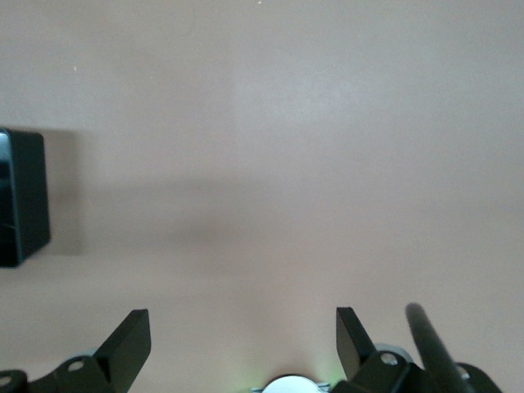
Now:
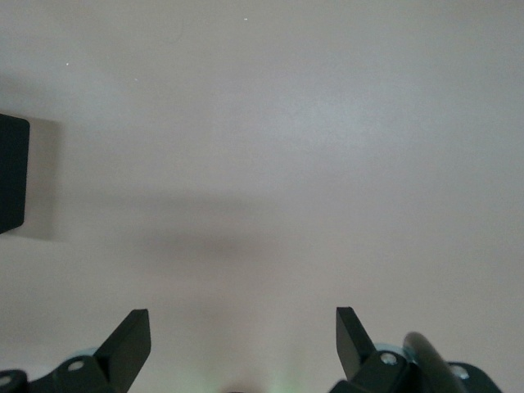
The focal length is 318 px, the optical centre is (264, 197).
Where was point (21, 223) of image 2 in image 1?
[48, 241]
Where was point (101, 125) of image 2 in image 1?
[119, 130]
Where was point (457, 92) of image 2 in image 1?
[475, 57]
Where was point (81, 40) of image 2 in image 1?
[87, 41]
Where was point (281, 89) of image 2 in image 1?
[302, 73]
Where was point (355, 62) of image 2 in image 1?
[374, 37]
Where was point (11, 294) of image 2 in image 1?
[48, 313]
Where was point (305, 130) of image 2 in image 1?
[330, 112]
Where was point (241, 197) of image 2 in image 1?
[273, 187]
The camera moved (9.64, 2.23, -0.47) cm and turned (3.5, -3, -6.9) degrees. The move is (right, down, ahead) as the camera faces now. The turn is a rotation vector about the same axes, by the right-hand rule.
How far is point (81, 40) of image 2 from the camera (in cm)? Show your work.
Match in image 1: (87, 41)
Lens distortion: small
Corrected for the turn = (87, 41) rotated by (-3.5, 3, 6.9) degrees = (130, 50)
Parallax in x = 130 − 81 = 49 px
Pixels from centre = 130 − 264 = -134 px
Depth = (focal length × move right − pixels from centre × move ahead) ÷ parallax = (318 × 9.64 − (-134) × (-0.47)) ÷ 49 = (3065.52 − 62.98) ÷ 49 = 3002.54 ÷ 49 = 61.3 cm
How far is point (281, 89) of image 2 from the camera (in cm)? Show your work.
Match in image 1: (302, 73)
Lens distortion: small
Corrected for the turn = (302, 73) rotated by (-3.5, 3, 6.9) degrees = (331, 100)
Parallax in x = 331 − 281 = 50 px
Pixels from centre = 331 − 264 = 67 px
Depth = (focal length × move right − pixels from centre × move ahead) ÷ parallax = (318 × 9.64 − 67 × (-0.47)) ÷ 50 = (3065.52 − (-31.49)) ÷ 50 = 3097.01 ÷ 50 = 61.9 cm
